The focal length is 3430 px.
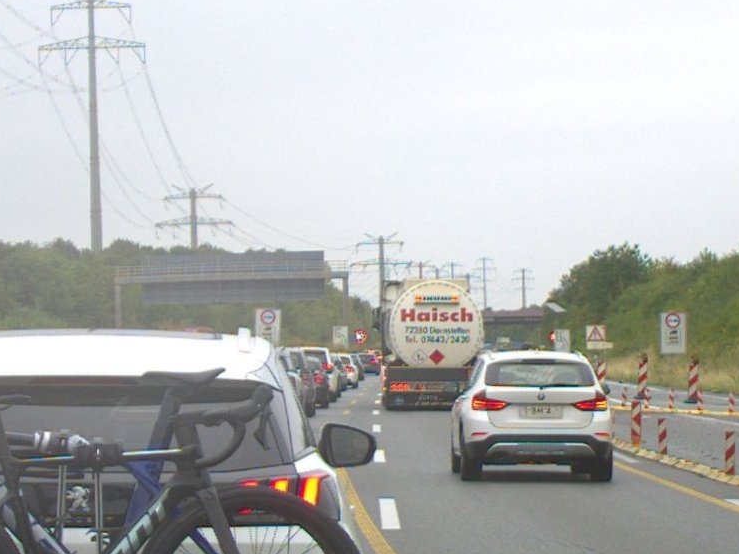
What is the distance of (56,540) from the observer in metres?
9.81

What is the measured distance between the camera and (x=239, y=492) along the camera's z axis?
10.2 m

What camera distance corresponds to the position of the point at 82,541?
9976 mm

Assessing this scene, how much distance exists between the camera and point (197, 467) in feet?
31.8

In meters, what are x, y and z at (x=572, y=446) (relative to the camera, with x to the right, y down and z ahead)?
(2.30, 1.91, 39.00)

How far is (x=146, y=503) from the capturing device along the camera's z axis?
10150 mm

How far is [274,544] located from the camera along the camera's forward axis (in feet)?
33.7

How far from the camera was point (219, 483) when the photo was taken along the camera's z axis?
31.5ft

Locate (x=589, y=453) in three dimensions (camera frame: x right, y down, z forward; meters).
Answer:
(2.50, 2.00, 39.10)

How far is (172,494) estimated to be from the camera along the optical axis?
32.2 feet

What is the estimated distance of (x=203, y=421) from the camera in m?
11.7
